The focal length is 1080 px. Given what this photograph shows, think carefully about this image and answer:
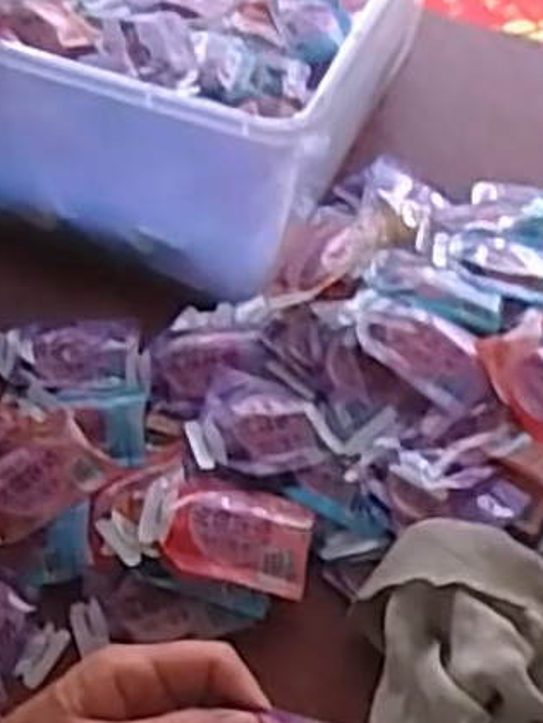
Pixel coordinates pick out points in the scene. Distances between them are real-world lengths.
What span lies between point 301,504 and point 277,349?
82mm

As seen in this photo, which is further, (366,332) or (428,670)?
(366,332)

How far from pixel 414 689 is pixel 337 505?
9.7cm

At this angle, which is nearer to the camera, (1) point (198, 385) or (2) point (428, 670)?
(2) point (428, 670)

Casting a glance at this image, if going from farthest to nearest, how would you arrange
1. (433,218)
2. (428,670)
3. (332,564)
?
(433,218), (332,564), (428,670)

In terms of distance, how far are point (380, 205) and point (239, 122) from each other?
16.3cm

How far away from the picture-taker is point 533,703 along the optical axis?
43.2 cm

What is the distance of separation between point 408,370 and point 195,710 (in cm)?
21.0

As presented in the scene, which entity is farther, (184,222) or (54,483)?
(184,222)

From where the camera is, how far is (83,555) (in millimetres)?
490

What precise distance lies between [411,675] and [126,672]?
4.98 inches

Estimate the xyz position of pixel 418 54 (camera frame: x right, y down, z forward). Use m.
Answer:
(0.090, -0.191, 0.745)

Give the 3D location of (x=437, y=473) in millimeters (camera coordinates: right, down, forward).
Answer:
(76, 52, 508)

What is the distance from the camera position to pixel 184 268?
593 millimetres

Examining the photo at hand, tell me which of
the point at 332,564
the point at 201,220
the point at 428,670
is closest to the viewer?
the point at 428,670

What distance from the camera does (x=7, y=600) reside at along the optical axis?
47.8 cm

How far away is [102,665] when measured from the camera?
0.40 m

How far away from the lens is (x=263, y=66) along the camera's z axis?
670 mm

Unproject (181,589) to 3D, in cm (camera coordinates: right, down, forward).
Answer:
(-4.0, 10.2, 47.5)

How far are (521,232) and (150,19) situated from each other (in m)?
0.25

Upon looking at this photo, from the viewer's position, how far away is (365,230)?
1.957ft

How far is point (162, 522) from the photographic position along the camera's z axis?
487 millimetres

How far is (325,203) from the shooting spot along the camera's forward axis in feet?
2.13
